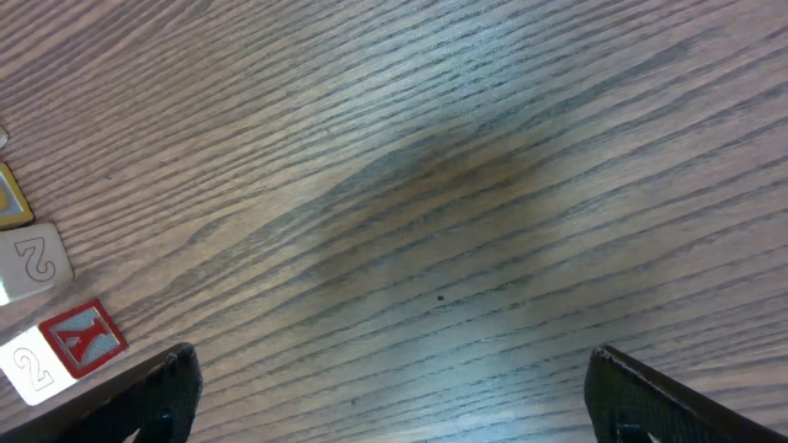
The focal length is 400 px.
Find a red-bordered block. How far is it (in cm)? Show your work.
Location: (86, 340)
Endpoints: (66, 311), (101, 364)
Size in pixels = √((101 − 66)² + (364 − 311)²) = 64 px
True size ≈ 2.9 cm
Depth = focal length × true size / size in pixels = 400 × 2.9 / 64 = 18.1 cm
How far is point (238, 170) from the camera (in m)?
0.170
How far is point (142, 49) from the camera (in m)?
0.167
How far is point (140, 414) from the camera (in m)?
0.073
